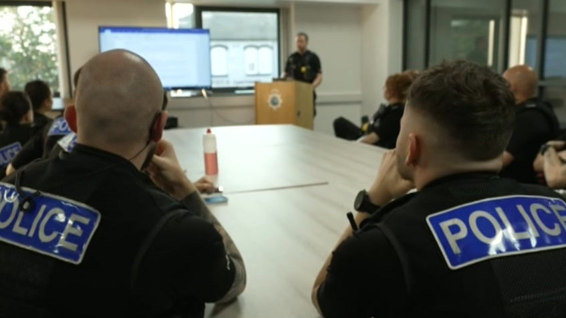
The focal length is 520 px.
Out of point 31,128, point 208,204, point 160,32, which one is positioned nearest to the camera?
point 208,204

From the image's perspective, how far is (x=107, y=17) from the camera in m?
6.33

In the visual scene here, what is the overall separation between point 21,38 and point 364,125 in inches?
170

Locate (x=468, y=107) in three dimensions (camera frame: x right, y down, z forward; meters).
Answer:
(0.30, -0.08, 0.84)

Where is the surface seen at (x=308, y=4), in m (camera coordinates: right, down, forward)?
(0.35, -2.16, 7.19)

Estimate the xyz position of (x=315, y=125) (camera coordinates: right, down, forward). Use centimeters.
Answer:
(47, -50, 763)

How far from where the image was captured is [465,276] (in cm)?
77

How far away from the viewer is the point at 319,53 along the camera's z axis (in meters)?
7.49

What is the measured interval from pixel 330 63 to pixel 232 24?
1.52 meters

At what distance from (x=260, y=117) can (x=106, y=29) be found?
2.15 m

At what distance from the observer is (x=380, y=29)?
7410 millimetres

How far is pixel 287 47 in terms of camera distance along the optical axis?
7574mm

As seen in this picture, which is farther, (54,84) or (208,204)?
(54,84)

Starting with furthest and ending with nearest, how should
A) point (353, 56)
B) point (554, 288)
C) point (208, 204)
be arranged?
point (353, 56) → point (208, 204) → point (554, 288)

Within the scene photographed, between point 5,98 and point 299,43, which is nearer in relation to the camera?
point 5,98

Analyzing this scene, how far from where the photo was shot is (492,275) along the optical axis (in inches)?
30.3

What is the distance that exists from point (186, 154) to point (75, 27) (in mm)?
4014

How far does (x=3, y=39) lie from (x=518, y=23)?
608cm

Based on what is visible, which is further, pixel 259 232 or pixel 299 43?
pixel 299 43

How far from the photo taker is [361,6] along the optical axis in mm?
7582

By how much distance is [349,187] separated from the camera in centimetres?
217

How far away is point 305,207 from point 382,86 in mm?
5884

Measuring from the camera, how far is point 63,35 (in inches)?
250
